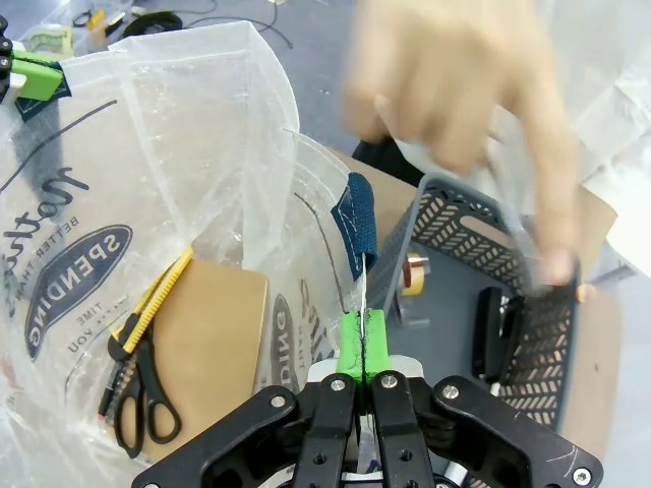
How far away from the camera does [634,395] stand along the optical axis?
2.975ft

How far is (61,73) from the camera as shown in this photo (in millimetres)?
161

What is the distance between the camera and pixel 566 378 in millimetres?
389

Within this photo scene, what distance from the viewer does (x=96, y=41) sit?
1095 millimetres

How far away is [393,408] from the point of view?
0.098 m

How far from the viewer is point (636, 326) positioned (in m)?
1.044

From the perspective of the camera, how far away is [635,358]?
0.984m

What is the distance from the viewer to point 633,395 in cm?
91.4

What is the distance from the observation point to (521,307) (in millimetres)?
516
